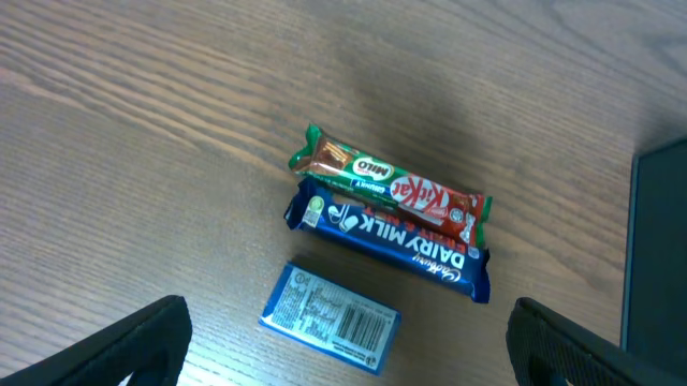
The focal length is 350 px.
(1) Before I do anything, I need to know how wide the small blue packet at <320, 314> is. In mm, please.
Solution: Approximately 37 mm
(2) Out of the small blue packet at <320, 314> and the KitKat bar at <449, 210>, which is closer in?
Solution: The small blue packet
(3) distance the blue-wrapped chocolate bar at <388, 237> and the small blue packet at <320, 314>
In mm, please.
Solution: Approximately 64 mm
(4) what length is the small blue packet at <320, 314>
In mm, please.
Solution: Approximately 75 mm
(5) How far from the camera would you say the blue-wrapped chocolate bar at <388, 237> is, in mm?
Solution: Approximately 225 mm
